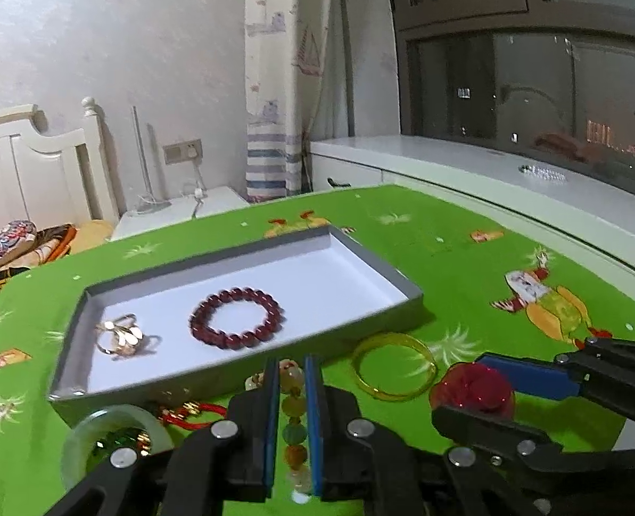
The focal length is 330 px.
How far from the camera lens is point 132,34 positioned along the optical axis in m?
1.01

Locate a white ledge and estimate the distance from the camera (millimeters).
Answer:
(507, 191), 437 millimeters

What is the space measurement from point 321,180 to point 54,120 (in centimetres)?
120.4

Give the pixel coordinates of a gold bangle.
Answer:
[393,396]

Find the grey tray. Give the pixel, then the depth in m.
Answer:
[374,321], 0.232 m

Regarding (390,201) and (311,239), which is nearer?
(311,239)

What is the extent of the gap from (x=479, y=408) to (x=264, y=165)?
117.9 cm

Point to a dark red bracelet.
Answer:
(236, 344)

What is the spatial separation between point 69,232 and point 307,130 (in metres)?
1.00

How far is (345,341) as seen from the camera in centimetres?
22.7

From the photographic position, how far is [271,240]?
363mm

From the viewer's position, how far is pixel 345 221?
1.589ft

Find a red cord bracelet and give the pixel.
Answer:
[194,412]

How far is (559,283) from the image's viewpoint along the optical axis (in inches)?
12.03

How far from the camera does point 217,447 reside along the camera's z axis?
64 millimetres

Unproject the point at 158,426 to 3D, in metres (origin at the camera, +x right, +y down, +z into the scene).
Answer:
(-0.091, 0.096, 0.154)

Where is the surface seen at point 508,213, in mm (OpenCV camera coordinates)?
(298, -75, 448)

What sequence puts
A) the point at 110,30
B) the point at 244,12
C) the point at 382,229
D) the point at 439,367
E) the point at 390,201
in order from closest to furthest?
1. the point at 439,367
2. the point at 382,229
3. the point at 390,201
4. the point at 110,30
5. the point at 244,12

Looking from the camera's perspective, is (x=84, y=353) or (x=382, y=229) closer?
(x=84, y=353)

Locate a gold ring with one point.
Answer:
(122, 337)

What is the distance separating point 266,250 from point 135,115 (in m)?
1.24

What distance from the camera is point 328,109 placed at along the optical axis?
3.403ft

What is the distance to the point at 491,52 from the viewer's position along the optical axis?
770 millimetres
